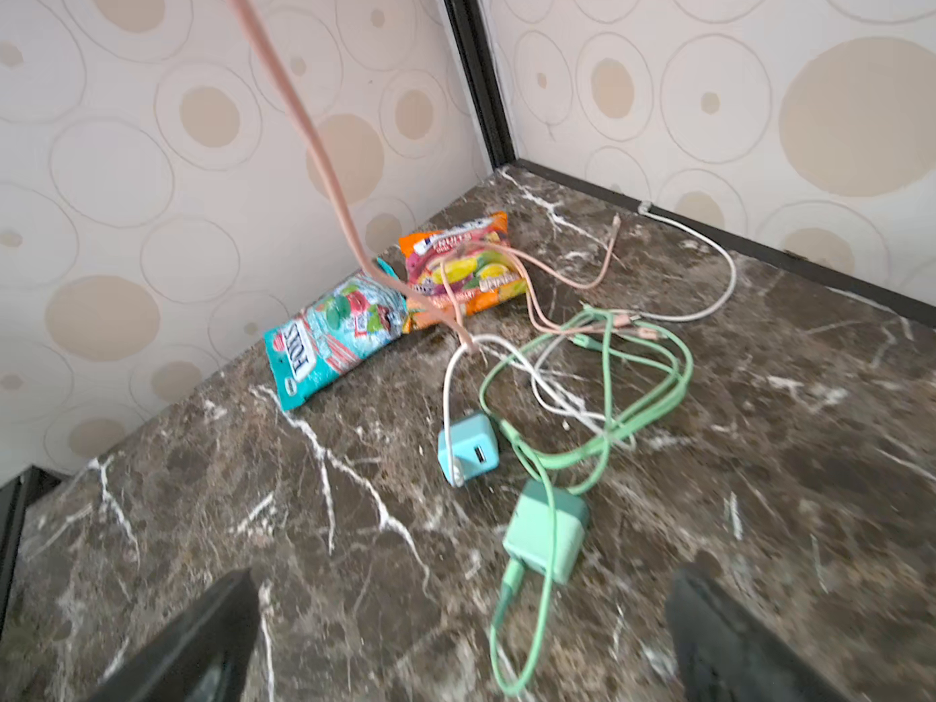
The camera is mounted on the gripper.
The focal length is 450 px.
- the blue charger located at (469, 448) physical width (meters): 0.046
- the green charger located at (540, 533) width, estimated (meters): 0.044
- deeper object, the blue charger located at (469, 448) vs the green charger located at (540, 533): blue charger
